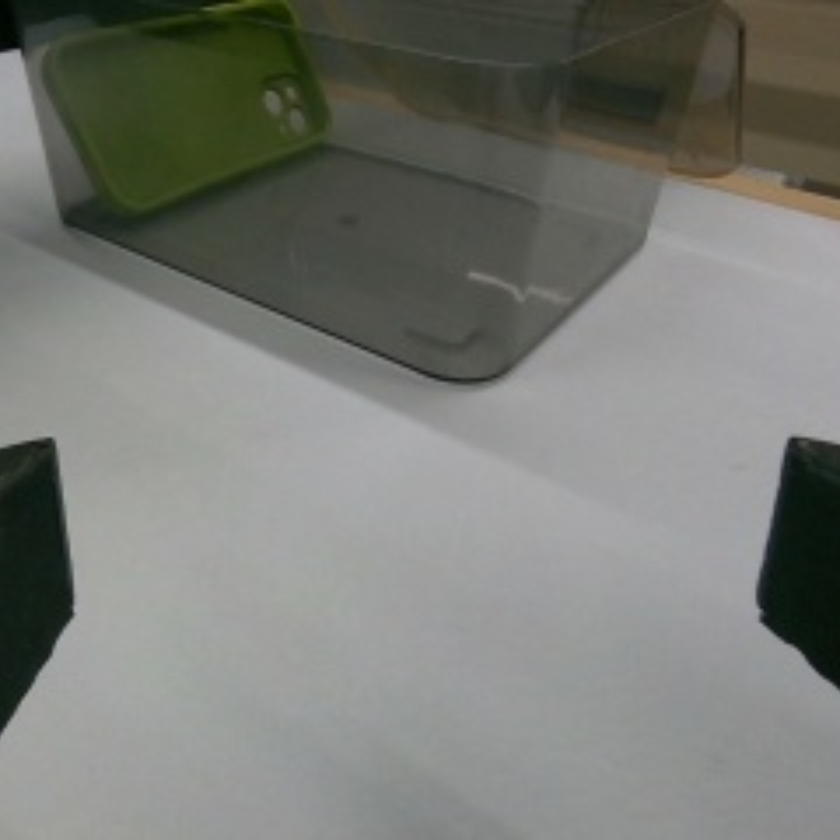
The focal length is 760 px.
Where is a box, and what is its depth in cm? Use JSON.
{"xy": [383, 162], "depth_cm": 21.9}
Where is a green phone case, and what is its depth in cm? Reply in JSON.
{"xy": [187, 96], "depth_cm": 25.3}
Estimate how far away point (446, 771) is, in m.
0.148
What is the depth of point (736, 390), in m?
0.253
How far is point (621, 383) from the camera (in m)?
0.255
